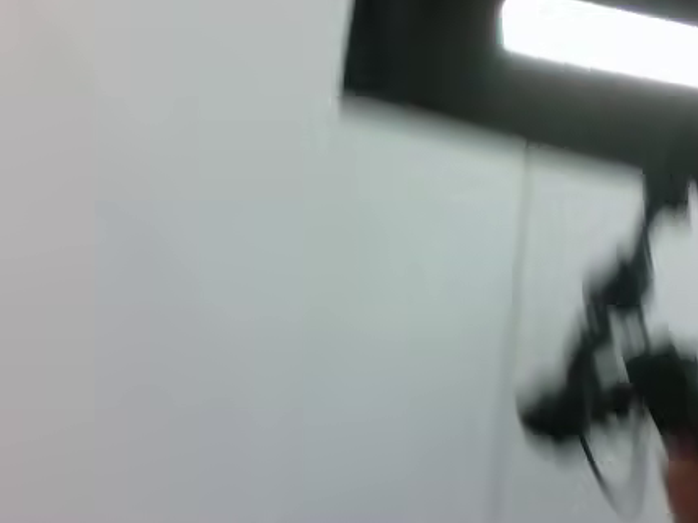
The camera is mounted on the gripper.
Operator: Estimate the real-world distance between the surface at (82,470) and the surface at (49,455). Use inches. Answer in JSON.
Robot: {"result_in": 1.1}
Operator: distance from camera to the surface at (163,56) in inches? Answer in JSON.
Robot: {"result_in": 35.2}
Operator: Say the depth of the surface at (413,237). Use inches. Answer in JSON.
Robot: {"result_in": 36.2}
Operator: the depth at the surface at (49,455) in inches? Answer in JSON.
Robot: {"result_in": 31.2}
